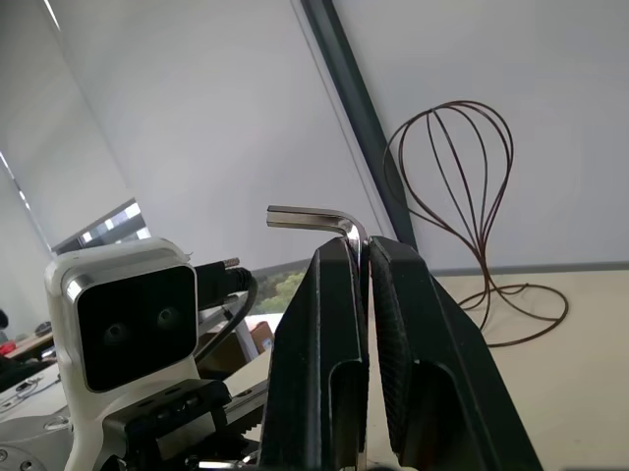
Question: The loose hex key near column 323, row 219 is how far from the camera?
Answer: That's 10.7 centimeters.

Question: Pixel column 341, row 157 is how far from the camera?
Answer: That's 86.5 centimeters.

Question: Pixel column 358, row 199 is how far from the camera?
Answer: That's 88.7 centimeters.

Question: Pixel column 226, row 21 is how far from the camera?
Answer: That's 90.5 centimeters.

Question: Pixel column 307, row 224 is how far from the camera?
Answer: That's 11.2 centimeters.

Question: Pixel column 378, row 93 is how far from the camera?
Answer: That's 74.8 centimeters.

